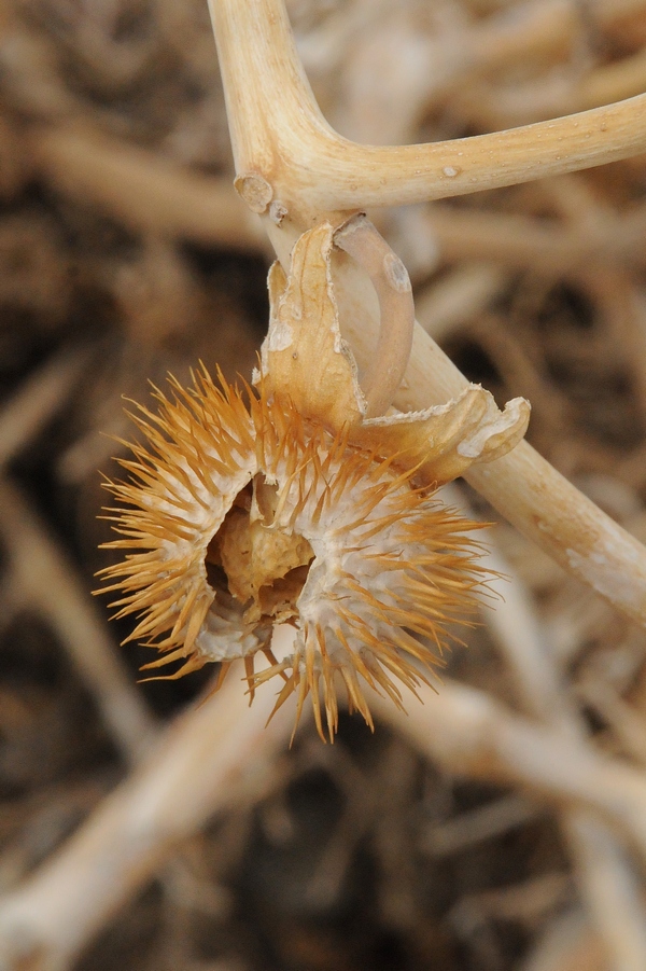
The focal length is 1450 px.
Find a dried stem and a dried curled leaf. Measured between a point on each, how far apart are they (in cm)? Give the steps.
Dried stem: pixel (390, 311), depth ≈ 15.7 cm
Dried curled leaf: pixel (339, 391), depth ≈ 15.6 cm
Gap in the image plane ≈ 1.0 cm
Depth gap = 15.7 - 15.6 = 0.1 cm
Total distance = √(gap in the image plane² + depth gap²) = √(1.0² + 0.1²) = 1.0 cm
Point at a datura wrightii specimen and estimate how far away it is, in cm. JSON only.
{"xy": [309, 504], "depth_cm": 15.7}
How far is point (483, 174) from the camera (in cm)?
15.5
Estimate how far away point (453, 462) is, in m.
0.157
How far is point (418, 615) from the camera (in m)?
0.156
